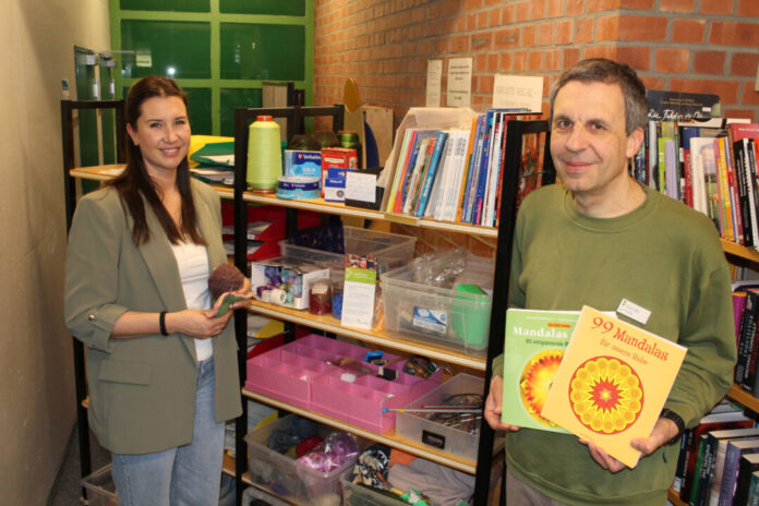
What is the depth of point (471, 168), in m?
1.92
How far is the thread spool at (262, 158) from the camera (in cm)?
232.0
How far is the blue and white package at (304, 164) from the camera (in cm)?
236.7
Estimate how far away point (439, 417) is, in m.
2.16
